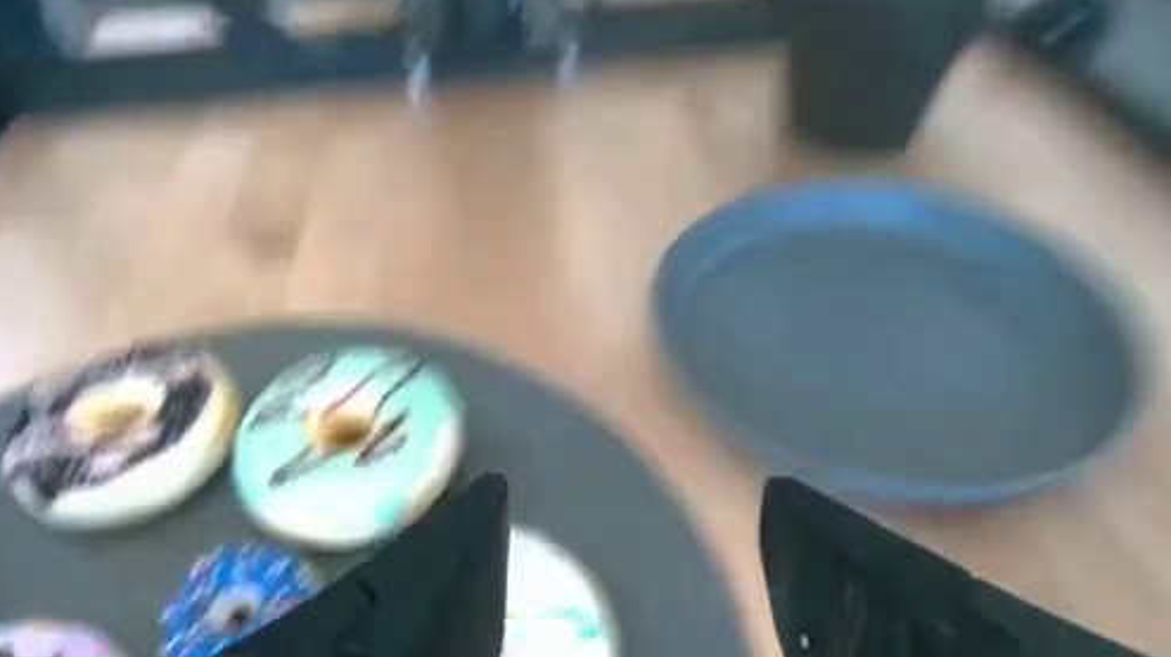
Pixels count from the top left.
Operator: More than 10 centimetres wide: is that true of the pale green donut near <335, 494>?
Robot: no
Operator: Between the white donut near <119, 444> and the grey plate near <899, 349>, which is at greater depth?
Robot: the grey plate
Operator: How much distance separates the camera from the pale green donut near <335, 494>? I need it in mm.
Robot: roughly 258 millimetres
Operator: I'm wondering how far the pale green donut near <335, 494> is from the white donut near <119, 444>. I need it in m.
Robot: roughly 0.088 metres
